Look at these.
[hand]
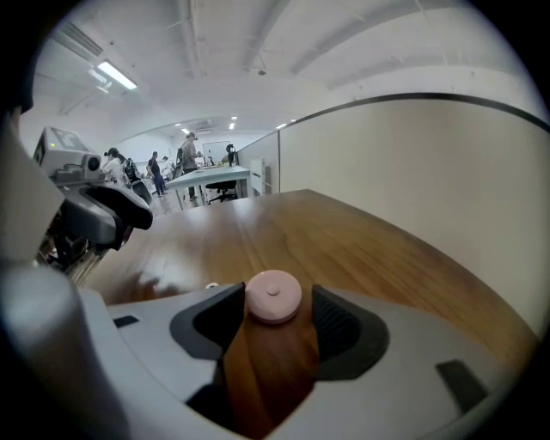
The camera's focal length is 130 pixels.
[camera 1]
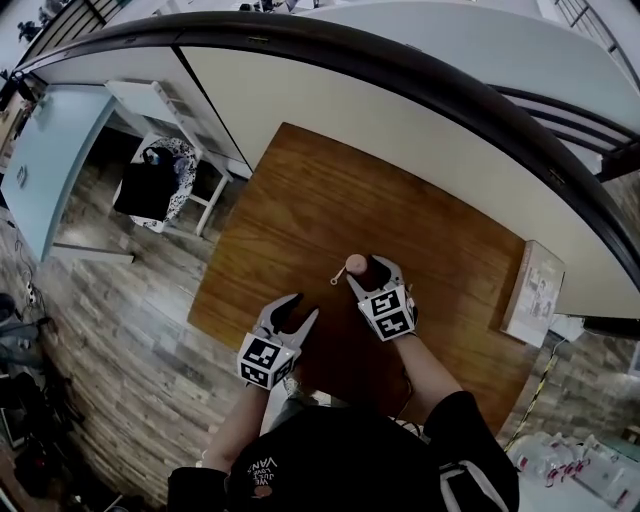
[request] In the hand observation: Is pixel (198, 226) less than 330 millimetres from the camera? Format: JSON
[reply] {"value": true}
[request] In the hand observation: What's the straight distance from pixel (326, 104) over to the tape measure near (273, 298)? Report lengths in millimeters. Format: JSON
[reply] {"value_mm": 5476}
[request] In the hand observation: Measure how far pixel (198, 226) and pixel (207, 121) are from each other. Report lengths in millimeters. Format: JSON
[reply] {"value_mm": 5676}
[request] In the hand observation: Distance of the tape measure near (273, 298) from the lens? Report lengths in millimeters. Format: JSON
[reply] {"value_mm": 100}
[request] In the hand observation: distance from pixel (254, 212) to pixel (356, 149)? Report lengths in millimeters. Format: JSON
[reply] {"value_mm": 294}
